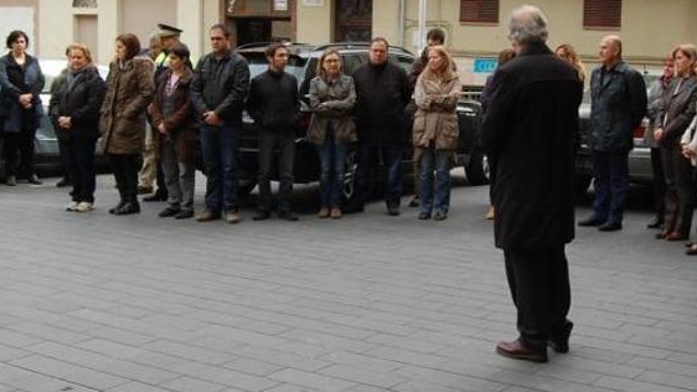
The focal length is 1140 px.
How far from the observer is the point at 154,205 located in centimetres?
1306

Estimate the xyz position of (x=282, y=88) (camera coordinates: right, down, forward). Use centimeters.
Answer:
(-67, -109, 1163)

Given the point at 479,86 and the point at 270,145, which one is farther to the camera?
the point at 479,86

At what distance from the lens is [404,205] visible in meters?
13.3

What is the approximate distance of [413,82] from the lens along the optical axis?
12769 mm

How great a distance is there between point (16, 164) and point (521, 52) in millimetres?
10126

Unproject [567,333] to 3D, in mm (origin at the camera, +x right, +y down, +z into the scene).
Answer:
(1289, 807, 6646)

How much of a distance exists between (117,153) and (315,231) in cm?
237

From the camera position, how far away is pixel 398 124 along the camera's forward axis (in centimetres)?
1227

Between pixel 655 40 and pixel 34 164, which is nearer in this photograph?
pixel 34 164

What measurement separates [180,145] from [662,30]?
19721 millimetres

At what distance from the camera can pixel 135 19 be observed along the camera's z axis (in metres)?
31.7

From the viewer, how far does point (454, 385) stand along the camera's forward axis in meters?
5.96

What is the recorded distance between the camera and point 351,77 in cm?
1217

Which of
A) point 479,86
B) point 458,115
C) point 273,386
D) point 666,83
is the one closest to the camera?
point 273,386

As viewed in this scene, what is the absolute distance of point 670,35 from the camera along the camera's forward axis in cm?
2878

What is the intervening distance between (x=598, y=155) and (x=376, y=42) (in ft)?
8.78

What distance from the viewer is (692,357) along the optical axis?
6.57 meters

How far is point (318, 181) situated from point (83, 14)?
20729 mm

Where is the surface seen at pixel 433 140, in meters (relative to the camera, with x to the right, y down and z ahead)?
(0.90, -0.59, 12.05)

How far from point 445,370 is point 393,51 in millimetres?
9022

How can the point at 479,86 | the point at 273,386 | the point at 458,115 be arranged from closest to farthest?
1. the point at 273,386
2. the point at 458,115
3. the point at 479,86
